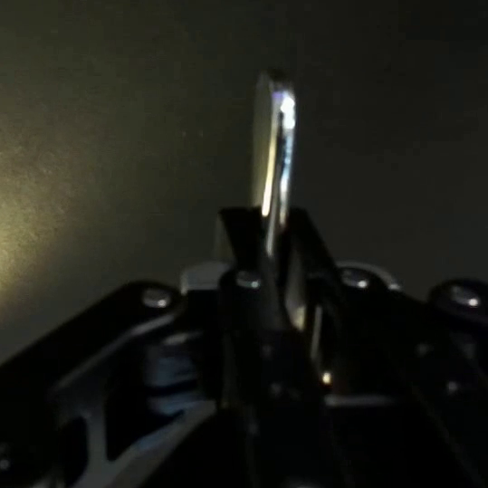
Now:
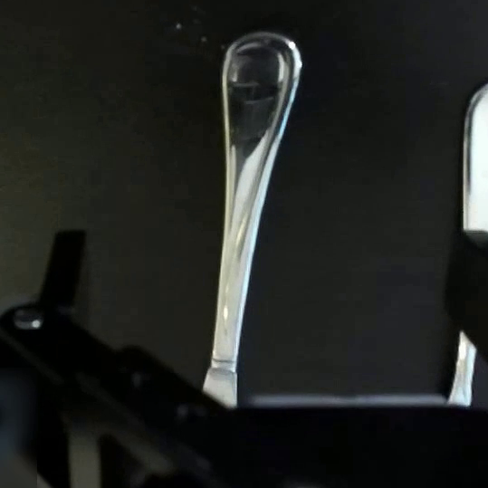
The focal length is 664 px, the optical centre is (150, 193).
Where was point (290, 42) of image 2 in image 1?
out of view
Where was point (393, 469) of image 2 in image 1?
on the gripper
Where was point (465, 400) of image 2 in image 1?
out of view
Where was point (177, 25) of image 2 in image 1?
out of view
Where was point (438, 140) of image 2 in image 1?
out of view
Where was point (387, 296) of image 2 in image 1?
out of view
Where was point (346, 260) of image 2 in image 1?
out of view
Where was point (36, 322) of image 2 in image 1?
on the gripper
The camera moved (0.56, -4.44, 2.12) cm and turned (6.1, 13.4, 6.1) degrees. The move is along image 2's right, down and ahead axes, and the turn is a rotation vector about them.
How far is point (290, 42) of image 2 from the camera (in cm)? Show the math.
Same point in image 1: out of view, so can't triangulate
Depth by eye ≈ 20.2 cm
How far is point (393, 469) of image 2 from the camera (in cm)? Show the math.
Same point in image 1: it moves with the camera, so can't triangulate
Depth by eye ≈ 8.4 cm
